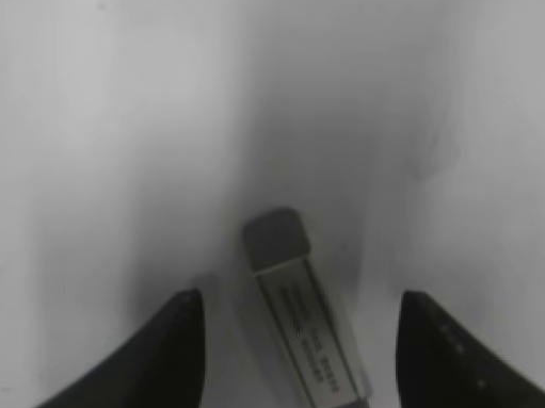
Q: Report the depth value at the eraser at column 306, row 326. Report lengths in cm. Return JSON.
A: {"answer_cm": 13.4}
Q: What's the distance from my viewpoint to the point at column 266, row 316, in cm? Return JSON.
A: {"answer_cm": 13.3}
Q: Work out how far the point at column 37, row 255 is from the camera's viewpoint. Report lengths in cm. Return JSON.
A: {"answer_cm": 13.2}
Q: What's the camera's distance to the point at column 12, row 221, in cm? Return JSON.
A: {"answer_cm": 12.9}
Q: please estimate depth for the point at column 272, row 120
Report lengths in cm. Return JSON.
A: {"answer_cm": 12.4}
Q: I need to know: is the point at column 361, row 47 over 20 cm from the camera? Return JSON.
A: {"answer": false}
